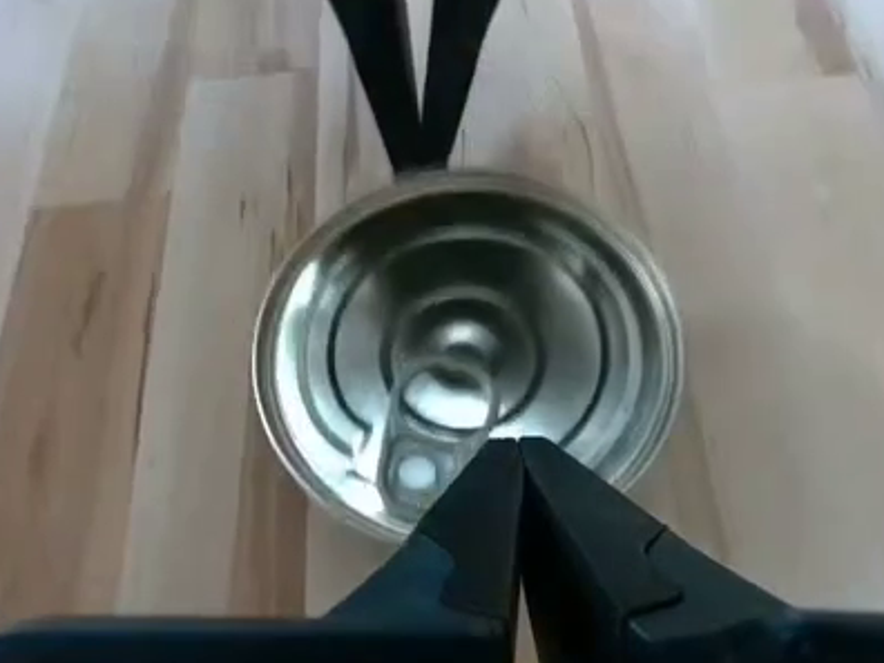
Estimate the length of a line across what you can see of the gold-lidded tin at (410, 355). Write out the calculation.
True size ~ 8.6 cm
Endpoints: (254, 390), (670, 298)
Size in the image = sqrt((670 - 254)**2 + (390 - 298)**2) = 426 px
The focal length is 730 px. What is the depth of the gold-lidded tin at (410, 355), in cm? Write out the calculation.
Distance from the camera = focal length * true size / size in the image = 730 * 8.6 / 426 = 14.7 cm
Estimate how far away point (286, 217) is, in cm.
21.6
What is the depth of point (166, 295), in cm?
20.5
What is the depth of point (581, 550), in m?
0.070
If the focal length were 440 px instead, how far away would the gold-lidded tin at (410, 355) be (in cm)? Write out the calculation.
Distance from the camera = focal length * true size / size in the image = 440 * 8.6 / 426 = 8.9 cm
